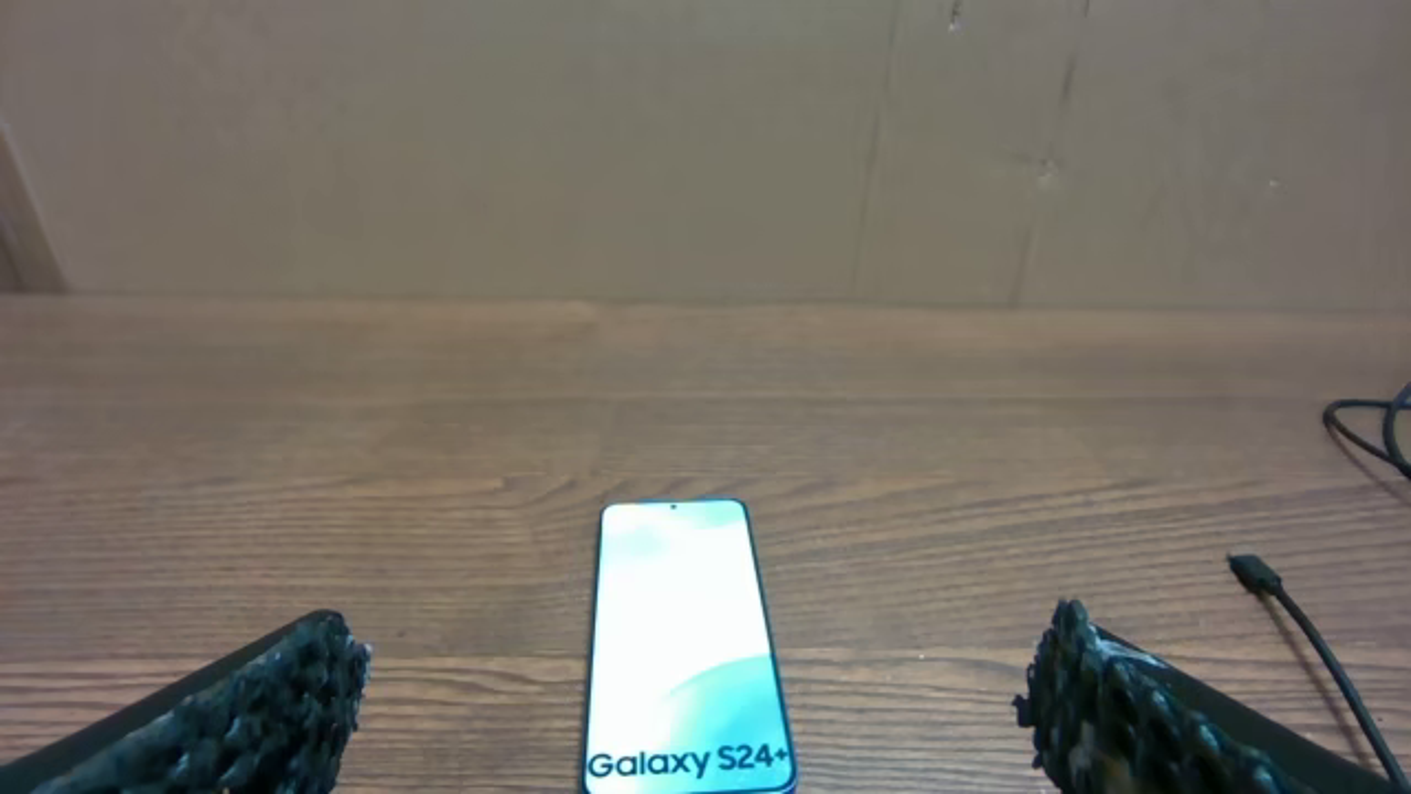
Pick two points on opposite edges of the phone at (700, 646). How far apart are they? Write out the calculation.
Actual size ≈ 7.2 cm
Opposite edges: (594, 646), (770, 646)
Size in the image = 770 - 594 = 176 px
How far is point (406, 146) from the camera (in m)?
0.556
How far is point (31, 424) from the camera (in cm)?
43.6
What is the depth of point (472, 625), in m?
0.312
